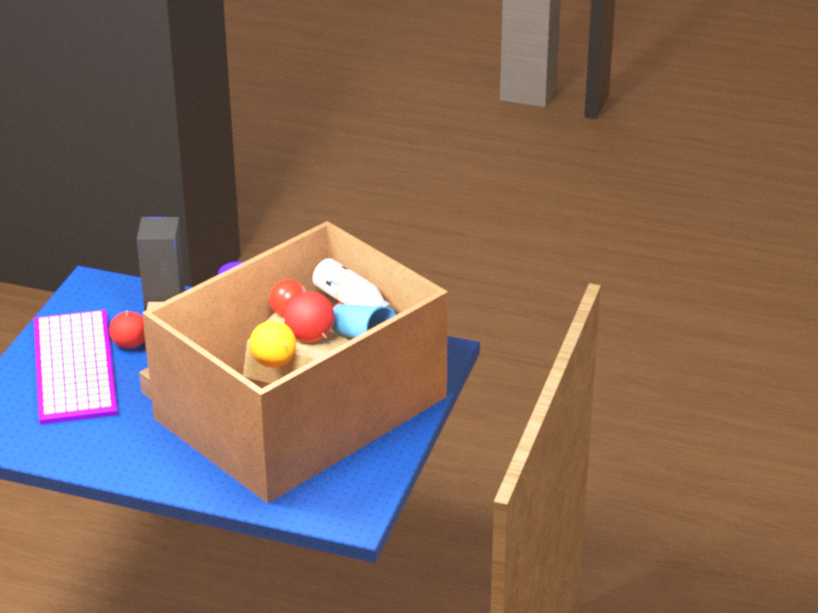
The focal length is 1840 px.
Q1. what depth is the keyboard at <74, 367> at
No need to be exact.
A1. 11ft.

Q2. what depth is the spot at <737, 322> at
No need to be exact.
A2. 14ft.

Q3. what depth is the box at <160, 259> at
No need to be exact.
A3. 11ft.

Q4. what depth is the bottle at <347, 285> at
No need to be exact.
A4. 10ft.

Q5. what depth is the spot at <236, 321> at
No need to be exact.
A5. 10ft.

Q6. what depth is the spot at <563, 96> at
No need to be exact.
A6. 17ft.

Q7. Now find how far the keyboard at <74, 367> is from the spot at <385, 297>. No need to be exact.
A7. 2ft.

